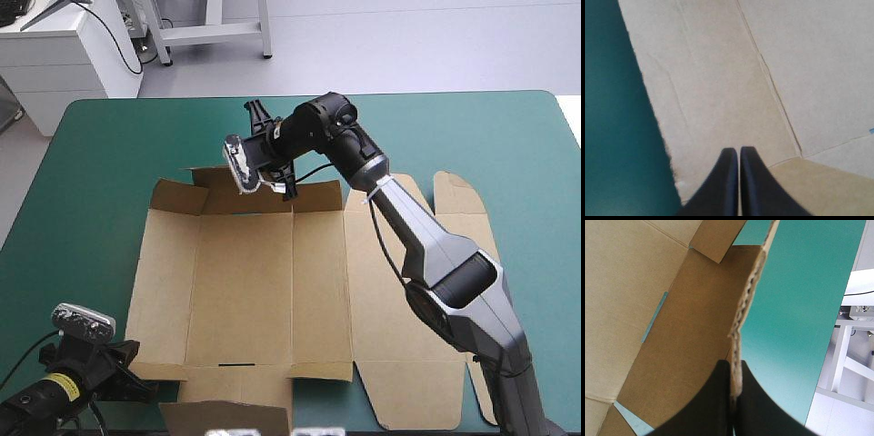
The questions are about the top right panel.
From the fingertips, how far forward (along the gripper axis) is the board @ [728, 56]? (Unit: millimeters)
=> 111 millimeters.
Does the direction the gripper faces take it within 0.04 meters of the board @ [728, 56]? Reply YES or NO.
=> YES.
